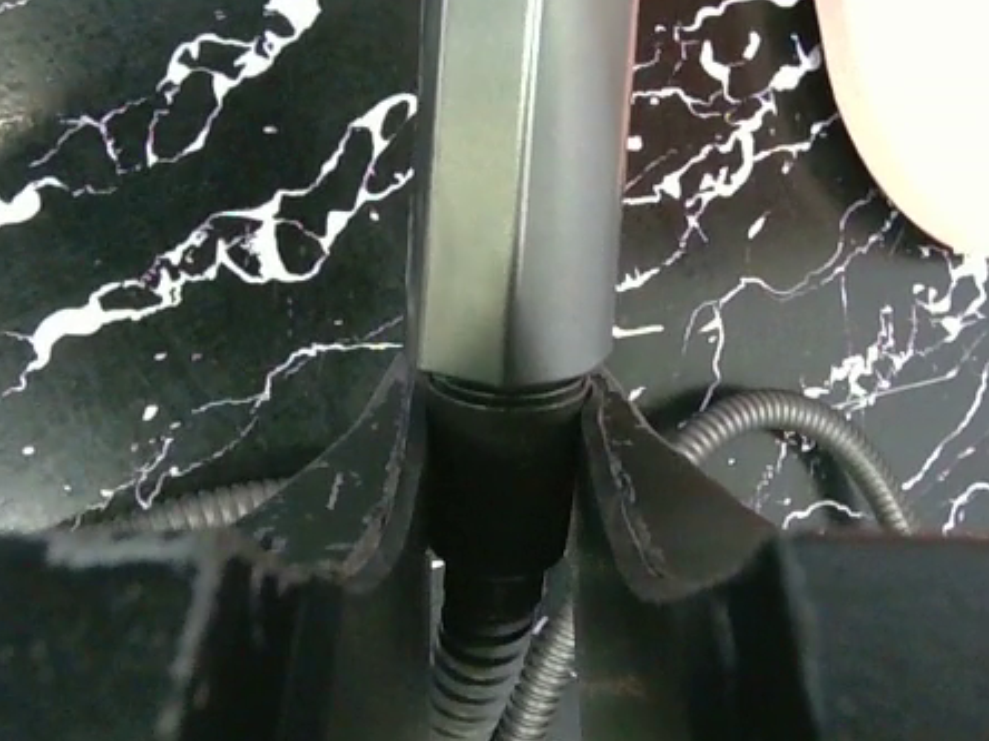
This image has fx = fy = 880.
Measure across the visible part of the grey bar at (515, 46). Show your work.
Physical size ≈ 2.5 cm
Edges: (424, 39), (630, 55)
Apparent size = sqrt((630 - 424)^2 + (55 - 39)^2) = 207 px
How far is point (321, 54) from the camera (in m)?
0.261
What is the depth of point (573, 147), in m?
0.101
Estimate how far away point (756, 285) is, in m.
0.322
